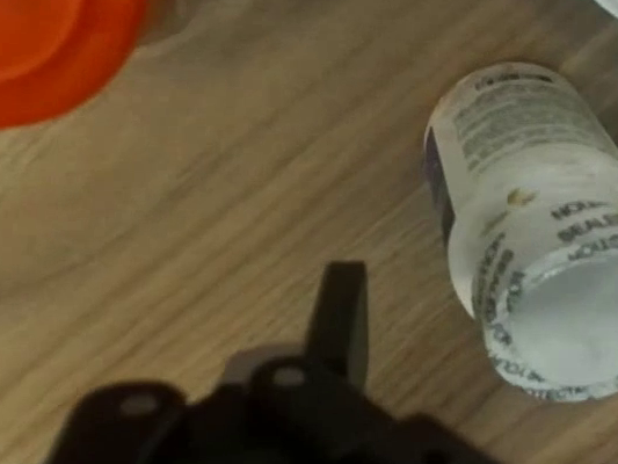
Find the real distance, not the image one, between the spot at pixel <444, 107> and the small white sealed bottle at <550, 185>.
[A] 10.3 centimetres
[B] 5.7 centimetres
B
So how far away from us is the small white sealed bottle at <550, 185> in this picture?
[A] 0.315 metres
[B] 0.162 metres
B
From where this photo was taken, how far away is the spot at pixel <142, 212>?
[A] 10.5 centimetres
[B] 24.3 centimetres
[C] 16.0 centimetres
B
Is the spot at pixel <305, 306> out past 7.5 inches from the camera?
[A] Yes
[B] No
A
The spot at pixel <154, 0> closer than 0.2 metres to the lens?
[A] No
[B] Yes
B
